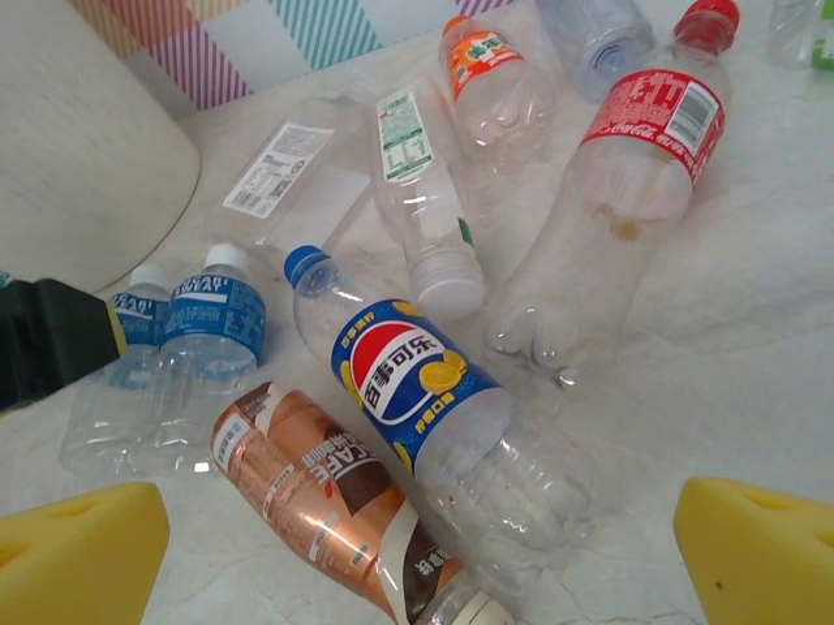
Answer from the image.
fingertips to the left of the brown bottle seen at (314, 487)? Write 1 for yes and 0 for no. 0
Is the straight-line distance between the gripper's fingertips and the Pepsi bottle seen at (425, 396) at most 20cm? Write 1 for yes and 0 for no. 1
